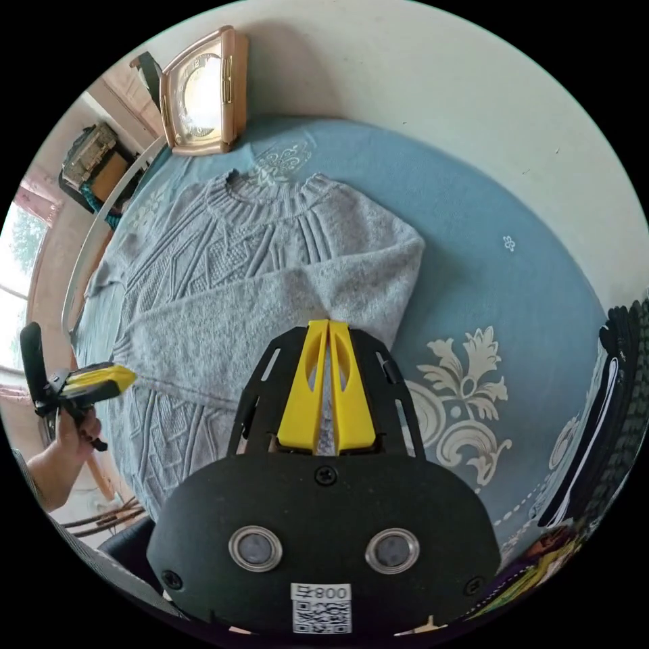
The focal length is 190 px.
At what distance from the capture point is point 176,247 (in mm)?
287

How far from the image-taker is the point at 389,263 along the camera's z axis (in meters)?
0.198

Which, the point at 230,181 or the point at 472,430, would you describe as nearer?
the point at 472,430

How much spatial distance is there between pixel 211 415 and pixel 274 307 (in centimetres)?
18.4

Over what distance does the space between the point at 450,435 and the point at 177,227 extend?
605 millimetres

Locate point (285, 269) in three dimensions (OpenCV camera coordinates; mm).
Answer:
(-54, -79, 234)

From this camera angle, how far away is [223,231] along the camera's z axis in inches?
10.52

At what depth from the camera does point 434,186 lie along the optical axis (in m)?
0.233

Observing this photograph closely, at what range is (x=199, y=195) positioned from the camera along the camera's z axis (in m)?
0.290

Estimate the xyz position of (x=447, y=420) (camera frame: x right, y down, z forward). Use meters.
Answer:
(0.155, 0.115, 0.204)

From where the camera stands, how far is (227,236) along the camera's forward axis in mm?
265

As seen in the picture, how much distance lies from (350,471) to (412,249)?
8.52 inches

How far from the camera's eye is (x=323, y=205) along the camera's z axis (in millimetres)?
232

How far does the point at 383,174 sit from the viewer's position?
0.249 meters

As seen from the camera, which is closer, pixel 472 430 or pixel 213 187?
pixel 472 430

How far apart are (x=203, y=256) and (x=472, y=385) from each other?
0.448 metres

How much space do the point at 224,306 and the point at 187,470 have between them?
302 mm

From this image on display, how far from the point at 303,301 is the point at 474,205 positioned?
0.323m

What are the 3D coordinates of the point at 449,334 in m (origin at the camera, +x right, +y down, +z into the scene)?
(0.153, 0.005, 0.213)

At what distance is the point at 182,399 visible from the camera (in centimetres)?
24.6
